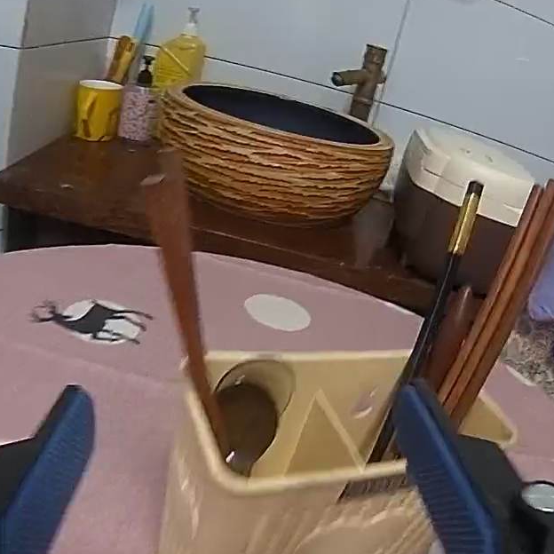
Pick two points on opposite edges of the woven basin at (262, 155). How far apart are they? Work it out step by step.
Real size ≈ 33.8 cm
Opposite edges: (159, 127), (377, 186)
Apparent size = √((377 - 159)² + (186 - 127)²) = 226 px
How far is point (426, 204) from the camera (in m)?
0.71
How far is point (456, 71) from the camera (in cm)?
105.0
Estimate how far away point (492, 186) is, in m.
0.65
